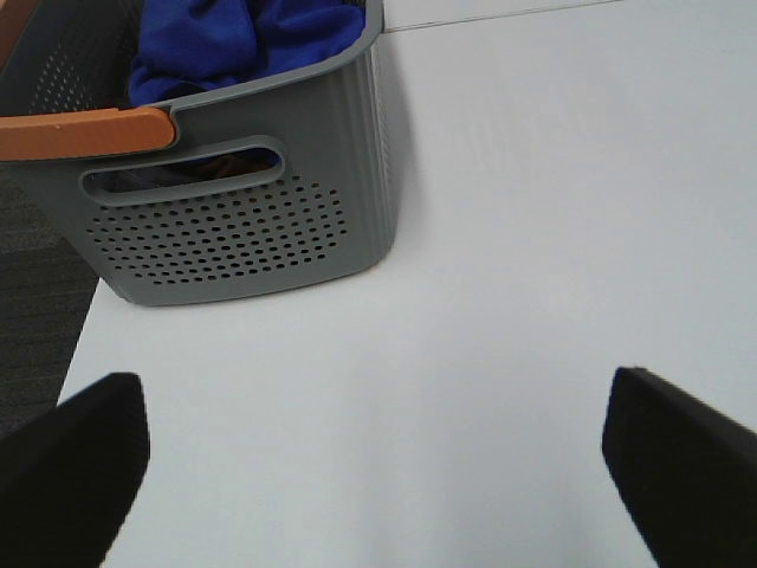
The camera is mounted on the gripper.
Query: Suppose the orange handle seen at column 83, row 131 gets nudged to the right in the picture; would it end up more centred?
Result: yes
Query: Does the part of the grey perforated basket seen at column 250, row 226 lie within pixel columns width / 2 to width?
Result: no
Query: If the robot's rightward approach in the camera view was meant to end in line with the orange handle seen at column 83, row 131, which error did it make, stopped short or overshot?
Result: overshot
